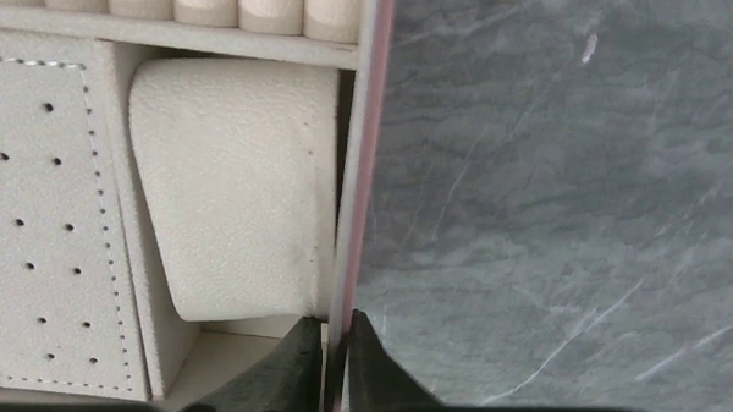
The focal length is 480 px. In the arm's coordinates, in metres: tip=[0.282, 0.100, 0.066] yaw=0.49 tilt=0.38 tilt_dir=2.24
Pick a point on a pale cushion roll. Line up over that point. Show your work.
Pale cushion roll: at (235, 136)
Going straight down, the gripper lands at: (334, 322)
Offset right in the image ≈ -0.021 m
Offset up in the image ≈ 0.059 m
Image right, in the arm's axes = (cos(yaw), sin(yaw)) = (cos(0.49), sin(0.49)) = (0.882, 0.471)
Image up, in the arm's axes = (-sin(yaw), cos(yaw)) = (-0.471, 0.882)
Move = offset right * image right + offset up * image up = -0.021 * (0.882, 0.471) + 0.059 * (-0.471, 0.882) = (-0.046, 0.042) m
New position = tip + move = (0.282, 0.100) + (-0.046, 0.042) = (0.236, 0.142) m
Distance to move = sqrt((-0.046)^2 + 0.042^2) = 0.062 m
Already lined up (within 0.02 m)? 0.062 >= 0.02, so no
